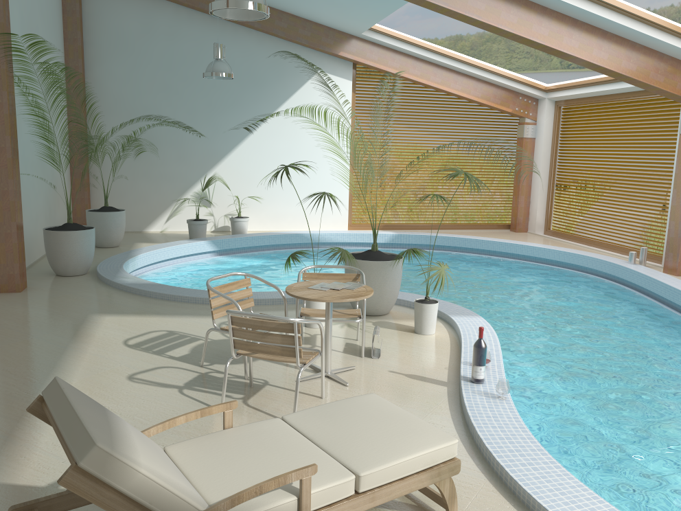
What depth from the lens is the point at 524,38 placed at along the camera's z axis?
8339mm

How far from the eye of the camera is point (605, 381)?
5.70 m

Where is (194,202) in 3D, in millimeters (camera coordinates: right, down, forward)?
(-3076, -1107, 12840)

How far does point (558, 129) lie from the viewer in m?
13.6

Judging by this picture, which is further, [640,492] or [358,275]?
[358,275]

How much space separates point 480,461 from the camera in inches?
143

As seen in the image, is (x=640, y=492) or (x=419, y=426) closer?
(x=419, y=426)

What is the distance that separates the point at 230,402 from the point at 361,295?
1.82 metres

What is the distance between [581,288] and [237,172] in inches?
284

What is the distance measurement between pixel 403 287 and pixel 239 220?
14.7ft

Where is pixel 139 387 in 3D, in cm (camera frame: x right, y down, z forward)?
(-152, 100, 461)

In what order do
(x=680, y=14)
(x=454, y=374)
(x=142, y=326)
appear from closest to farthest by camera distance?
(x=454, y=374), (x=142, y=326), (x=680, y=14)

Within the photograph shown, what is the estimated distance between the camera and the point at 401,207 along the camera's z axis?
835 inches

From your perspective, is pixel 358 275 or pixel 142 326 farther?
pixel 142 326

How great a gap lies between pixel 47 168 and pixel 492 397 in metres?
8.59

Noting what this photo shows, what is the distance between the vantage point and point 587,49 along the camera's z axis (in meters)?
8.53

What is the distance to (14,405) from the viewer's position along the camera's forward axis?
13.9 ft

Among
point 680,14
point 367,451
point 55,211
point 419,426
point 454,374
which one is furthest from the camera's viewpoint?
point 680,14

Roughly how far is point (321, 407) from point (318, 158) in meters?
10.4

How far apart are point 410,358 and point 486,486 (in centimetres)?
208

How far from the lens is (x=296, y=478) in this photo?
241 cm

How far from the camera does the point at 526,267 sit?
11345 mm

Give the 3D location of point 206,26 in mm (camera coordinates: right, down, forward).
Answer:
(-2707, -4618, 12291)
